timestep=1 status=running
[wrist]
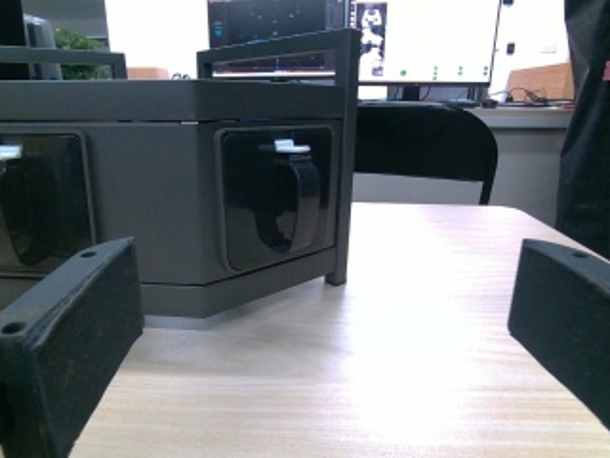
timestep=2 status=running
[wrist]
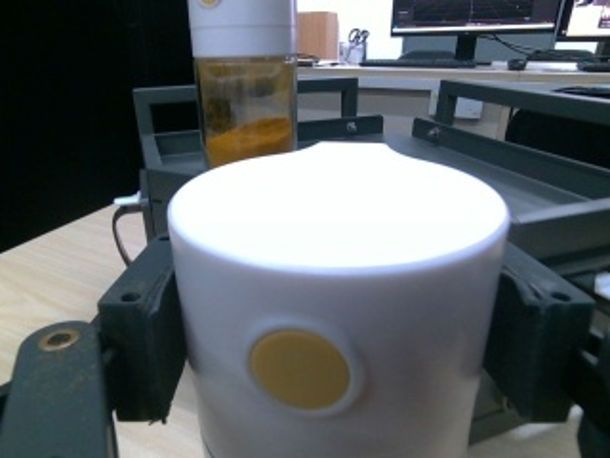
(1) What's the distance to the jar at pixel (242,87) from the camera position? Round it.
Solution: approximately 24 centimetres
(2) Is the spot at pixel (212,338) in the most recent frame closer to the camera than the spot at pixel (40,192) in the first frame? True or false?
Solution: true
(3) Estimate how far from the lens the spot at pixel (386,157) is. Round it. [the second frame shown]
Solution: approximately 9 centimetres
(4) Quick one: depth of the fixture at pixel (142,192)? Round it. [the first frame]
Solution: approximately 21 centimetres
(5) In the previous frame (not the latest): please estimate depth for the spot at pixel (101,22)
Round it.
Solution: approximately 399 centimetres
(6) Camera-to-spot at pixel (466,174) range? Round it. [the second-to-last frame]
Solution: approximately 100 centimetres
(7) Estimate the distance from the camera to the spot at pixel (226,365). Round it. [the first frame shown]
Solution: approximately 21 centimetres
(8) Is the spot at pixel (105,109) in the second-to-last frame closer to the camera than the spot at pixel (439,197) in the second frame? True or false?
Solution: false
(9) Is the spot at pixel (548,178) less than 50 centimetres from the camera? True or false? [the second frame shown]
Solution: true
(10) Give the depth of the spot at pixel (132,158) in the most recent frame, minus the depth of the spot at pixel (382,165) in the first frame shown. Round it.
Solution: 52 centimetres
